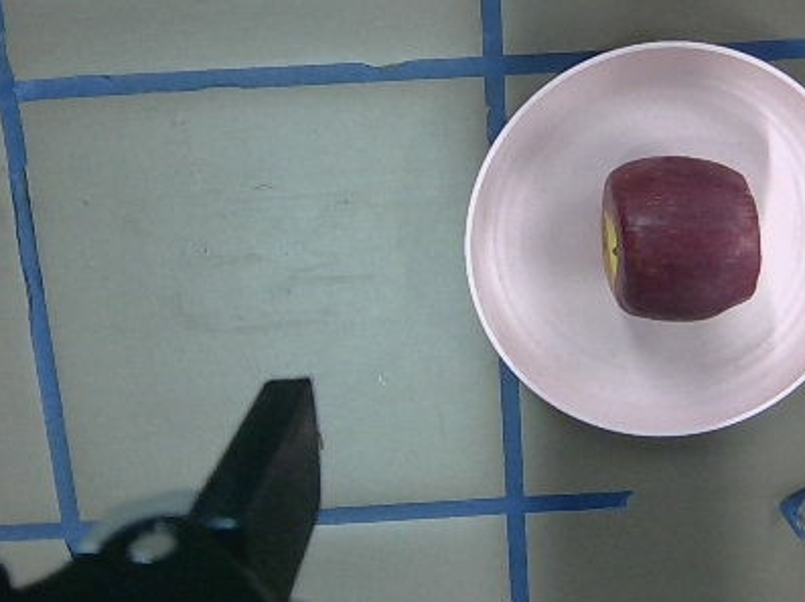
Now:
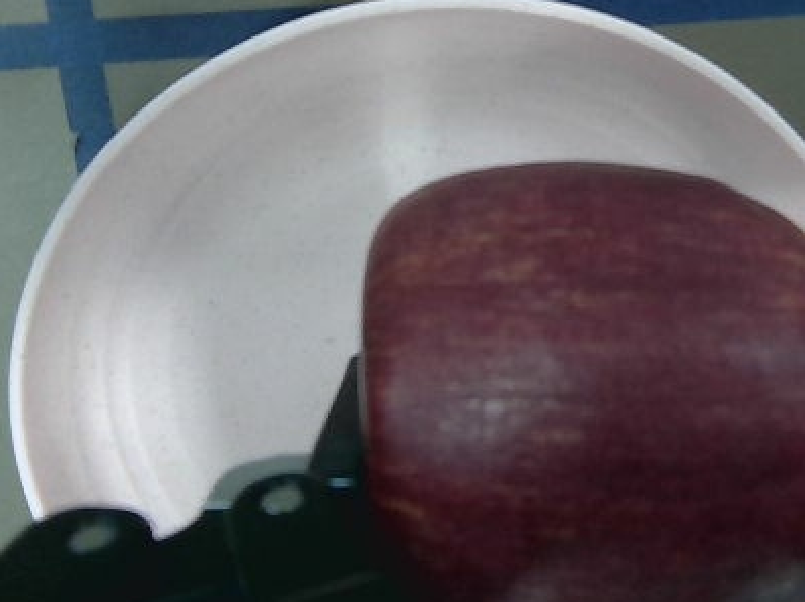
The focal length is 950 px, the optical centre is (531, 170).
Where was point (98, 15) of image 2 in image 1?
[505, 53]
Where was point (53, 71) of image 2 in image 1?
[482, 79]
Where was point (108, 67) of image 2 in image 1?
[506, 77]
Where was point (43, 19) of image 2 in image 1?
[481, 54]
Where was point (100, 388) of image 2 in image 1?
[493, 227]
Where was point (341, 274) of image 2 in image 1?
[605, 177]
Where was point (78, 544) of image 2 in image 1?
on the gripper
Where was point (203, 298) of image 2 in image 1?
[541, 186]
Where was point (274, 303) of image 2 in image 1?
[573, 190]
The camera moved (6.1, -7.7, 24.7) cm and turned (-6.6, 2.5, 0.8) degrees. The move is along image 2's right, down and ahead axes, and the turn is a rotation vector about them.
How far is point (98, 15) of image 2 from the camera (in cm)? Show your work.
Same point in image 1: (505, 53)
Lens distortion: small
Without the rotation = (505, 53) rotated by (6.6, -2.5, -0.8) degrees = (460, -60)
Shift in x = 460 - 98 = 362 px
Pixels from centre = 460 - 531 = -71 px
Depth = (focal length * move right - pixels from centre * move ahead) / shift = (950 * 6.1 - (-71) * 24.7) / 362 = (5795 - (-1753.7)) / 362 = 7548.7 / 362 = 20.9 cm
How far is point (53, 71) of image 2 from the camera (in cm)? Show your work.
Same point in image 1: (482, 79)
Lens distortion: small
Without the rotation = (482, 79) rotated by (6.6, -2.5, -0.8) degrees = (437, -33)
Shift in x = 437 - 53 = 384 px
Pixels from centre = 437 - 531 = -94 px
Depth = (focal length * move right - pixels from centre * move ahead) / shift = (950 * 6.1 - (-94) * 24.7) / 384 = (5795 - (-2321.8)) / 384 = 8116.8 / 384 = 21.1 cm
